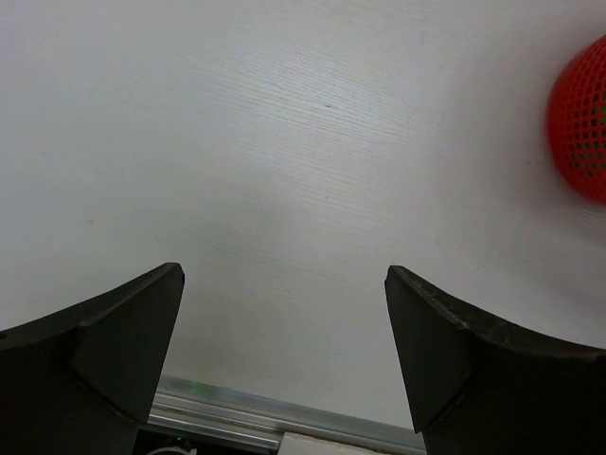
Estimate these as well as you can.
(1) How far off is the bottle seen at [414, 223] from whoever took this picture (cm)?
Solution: I don't see a bottle.
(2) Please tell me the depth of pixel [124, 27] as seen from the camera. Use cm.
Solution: 32.1 cm.
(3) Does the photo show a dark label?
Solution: No.
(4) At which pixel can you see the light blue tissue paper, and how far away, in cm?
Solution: I'd need a view that shows the light blue tissue paper, and this one doesn't.
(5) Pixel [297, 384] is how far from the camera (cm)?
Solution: 37.4 cm.
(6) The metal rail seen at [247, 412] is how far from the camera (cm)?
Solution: 37.4 cm.
